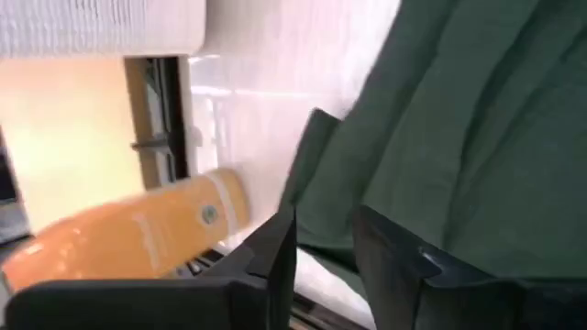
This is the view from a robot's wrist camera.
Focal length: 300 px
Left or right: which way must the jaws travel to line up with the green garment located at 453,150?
Right.
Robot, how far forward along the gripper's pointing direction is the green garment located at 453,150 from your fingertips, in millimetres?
87 mm.
